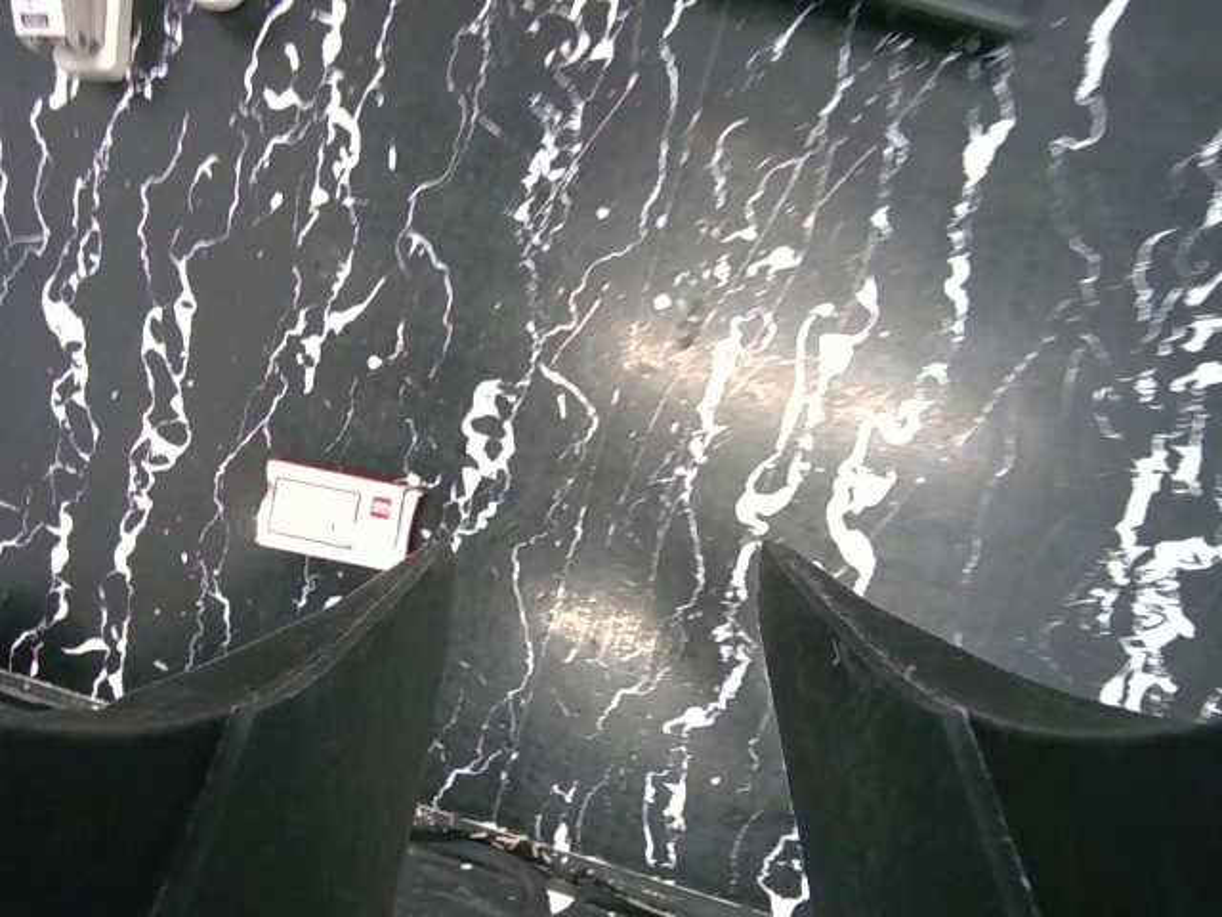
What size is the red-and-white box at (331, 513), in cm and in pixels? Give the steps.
Real size ~ 7.1 cm
Endpoints: (262, 500), (409, 528)
Size in the image = sqrt((409 - 262)**2 + (528 - 500)**2) = 150 px
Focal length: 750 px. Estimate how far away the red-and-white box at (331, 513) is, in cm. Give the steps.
Distance = focal length * real size / size in the image = 750 * 7.1 / 150 = 35.5 cm
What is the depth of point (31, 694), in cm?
36.8
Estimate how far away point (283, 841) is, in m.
0.07
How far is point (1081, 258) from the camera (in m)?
0.32
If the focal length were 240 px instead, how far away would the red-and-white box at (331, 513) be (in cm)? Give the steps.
Distance = focal length * real size / size in the image = 240 * 7.1 / 150 = 11.4 cm
